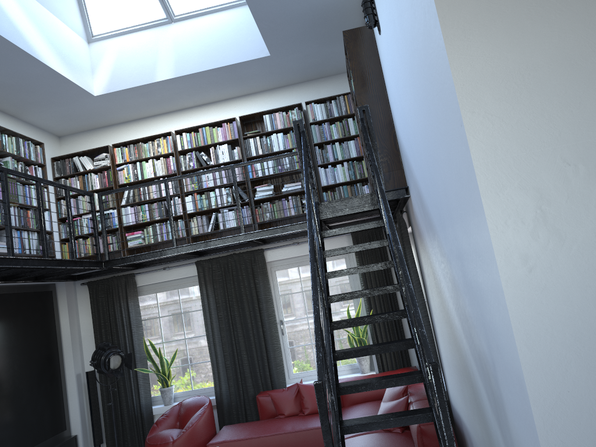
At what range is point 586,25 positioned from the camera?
2.11m

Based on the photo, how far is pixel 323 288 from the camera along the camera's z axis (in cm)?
377

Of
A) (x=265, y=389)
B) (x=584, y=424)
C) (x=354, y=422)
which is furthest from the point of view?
(x=265, y=389)

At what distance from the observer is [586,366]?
1942 mm

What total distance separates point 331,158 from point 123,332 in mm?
3580

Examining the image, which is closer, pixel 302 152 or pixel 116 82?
pixel 302 152

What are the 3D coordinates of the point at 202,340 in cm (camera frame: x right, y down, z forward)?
(-128, 186, 695)

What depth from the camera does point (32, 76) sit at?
5568mm

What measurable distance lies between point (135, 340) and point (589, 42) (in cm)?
625

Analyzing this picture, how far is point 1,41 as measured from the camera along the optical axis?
4811 millimetres

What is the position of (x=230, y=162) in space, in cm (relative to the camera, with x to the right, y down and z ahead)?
(-90, -53, 683)

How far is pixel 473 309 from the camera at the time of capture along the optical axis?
2.71 metres

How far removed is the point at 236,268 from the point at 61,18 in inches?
142

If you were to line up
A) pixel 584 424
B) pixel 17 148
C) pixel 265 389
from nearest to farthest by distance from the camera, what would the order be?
pixel 584 424 < pixel 17 148 < pixel 265 389

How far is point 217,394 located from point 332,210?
10.9ft

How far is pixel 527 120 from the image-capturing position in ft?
6.86

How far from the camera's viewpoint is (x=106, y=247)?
6164 mm

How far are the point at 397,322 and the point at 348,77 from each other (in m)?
3.05

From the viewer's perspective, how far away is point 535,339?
1.98 metres

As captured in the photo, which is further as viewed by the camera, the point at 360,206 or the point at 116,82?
the point at 116,82

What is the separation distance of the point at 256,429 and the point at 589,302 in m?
4.54

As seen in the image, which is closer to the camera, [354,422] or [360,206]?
[354,422]

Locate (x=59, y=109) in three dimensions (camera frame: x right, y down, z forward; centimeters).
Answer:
(-302, -118, 654)
